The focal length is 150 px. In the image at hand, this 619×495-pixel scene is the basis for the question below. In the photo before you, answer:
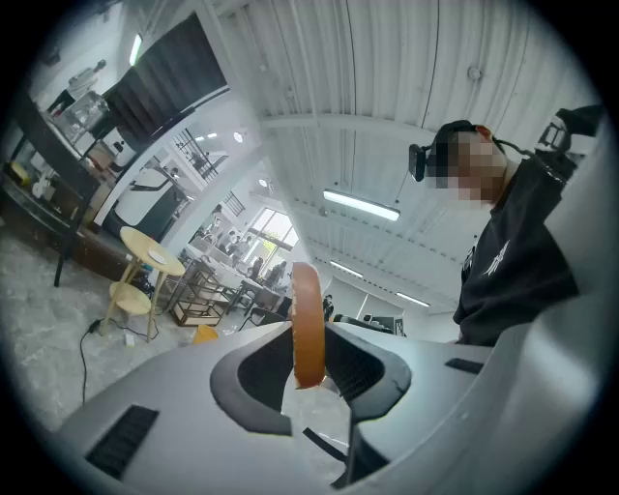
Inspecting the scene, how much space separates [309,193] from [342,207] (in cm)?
70.3

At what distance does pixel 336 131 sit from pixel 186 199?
203.5 centimetres

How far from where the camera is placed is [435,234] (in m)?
1.838

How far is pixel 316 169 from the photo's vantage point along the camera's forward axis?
6.864 ft

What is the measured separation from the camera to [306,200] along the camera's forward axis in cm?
294.9

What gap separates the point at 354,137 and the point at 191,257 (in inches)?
90.61

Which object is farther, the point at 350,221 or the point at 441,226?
the point at 350,221

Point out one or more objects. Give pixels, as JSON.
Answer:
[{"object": "slice", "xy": [309, 324]}]

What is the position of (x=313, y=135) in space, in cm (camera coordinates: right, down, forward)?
(5.2, -143.1, 159.3)

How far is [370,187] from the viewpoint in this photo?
186.3cm

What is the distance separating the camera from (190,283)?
53.13 inches

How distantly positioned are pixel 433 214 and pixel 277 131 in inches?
97.46

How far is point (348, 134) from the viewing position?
1.382 m

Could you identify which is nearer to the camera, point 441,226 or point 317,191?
point 441,226

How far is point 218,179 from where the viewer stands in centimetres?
156.3

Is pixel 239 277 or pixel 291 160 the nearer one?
pixel 239 277

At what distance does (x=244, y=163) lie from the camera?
168.0 centimetres

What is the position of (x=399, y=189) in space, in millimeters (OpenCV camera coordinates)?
(1157, -759, 1629)
